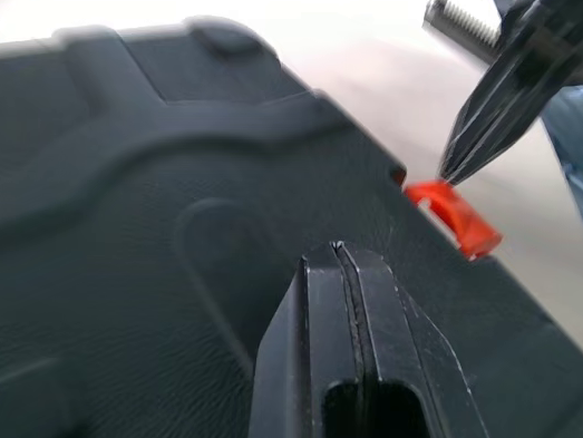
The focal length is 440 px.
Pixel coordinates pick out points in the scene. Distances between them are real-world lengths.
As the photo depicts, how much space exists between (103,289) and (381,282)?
5.6 cm

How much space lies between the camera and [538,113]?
0.191 m

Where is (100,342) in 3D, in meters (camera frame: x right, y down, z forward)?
(-0.036, 0.023, 0.082)

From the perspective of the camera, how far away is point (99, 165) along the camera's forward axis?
4.19 inches

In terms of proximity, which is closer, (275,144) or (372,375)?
(372,375)

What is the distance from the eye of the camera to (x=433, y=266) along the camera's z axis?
0.116 meters

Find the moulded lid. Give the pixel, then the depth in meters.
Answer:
[112,188], 0.104 meters

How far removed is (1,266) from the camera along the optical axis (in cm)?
8.8

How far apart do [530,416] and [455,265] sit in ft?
0.131

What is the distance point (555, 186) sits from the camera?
27.4 centimetres

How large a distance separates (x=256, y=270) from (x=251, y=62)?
0.082 metres

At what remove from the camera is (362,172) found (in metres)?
0.134

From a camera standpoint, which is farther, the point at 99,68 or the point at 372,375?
the point at 99,68

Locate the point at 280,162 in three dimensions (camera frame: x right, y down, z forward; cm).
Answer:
(-0.3, -1.6, 12.6)

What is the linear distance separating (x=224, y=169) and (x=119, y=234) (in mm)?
33

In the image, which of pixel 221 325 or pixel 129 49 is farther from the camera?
pixel 129 49

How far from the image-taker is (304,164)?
5.02 inches

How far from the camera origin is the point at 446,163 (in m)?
0.195
